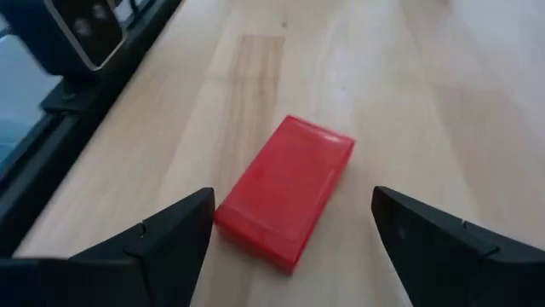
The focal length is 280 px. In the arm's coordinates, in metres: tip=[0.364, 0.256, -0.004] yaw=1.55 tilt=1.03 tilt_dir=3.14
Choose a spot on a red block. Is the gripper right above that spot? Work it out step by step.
Red block: at (269, 210)
Where the gripper would land: (298, 200)
Gap right in the picture ≈ -0.011 m
Gap up in the picture ≈ -0.006 m
Picture right, in the arm's axes = (cos(yaw), sin(yaw)) = (cos(1.55), sin(1.55)) = (0.021, 1.000)
Picture up, in the arm's axes = (-sin(yaw), cos(yaw)) = (-1.000, 0.021)
Move = gap right × picture right + gap up × picture up = -0.011 × (0.021, 1.000) + (-0.006) × (-1.000, 0.021) = (0.006, -0.011) m
Target = tip + move = (0.364, 0.256) + (0.006, -0.011) = (0.370, 0.245) m
Distance to move = √(0.006² + (-0.011)²) = 0.013 m
Lined up (within 0.02 m)? 0.013 < 0.02, so yes
